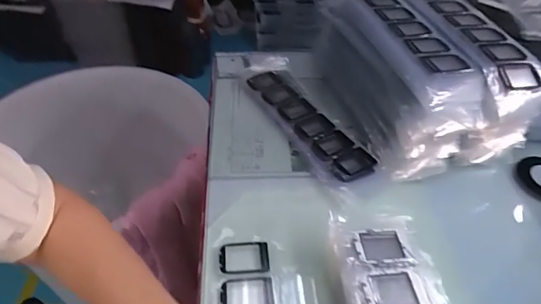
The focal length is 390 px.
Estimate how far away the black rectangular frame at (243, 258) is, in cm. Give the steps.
Endpoints: (218, 259), (268, 256)
Real span ≈ 5.0 cm
Apparent span = √((268 − 218)² + (259 − 256)²) = 50 px
Distance from the camera = focal length × real span ÷ apparent span = 390 × 5.0 ÷ 50 = 39.0 cm
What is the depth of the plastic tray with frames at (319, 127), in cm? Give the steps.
Endpoints: (250, 77), (364, 176)
Real span ≈ 21.1 cm
Apparent span = √((364 − 250)² + (176 − 77)²) = 151 px
Distance from the camera = focal length × real span ÷ apparent span = 390 × 21.1 ÷ 151 = 54.5 cm
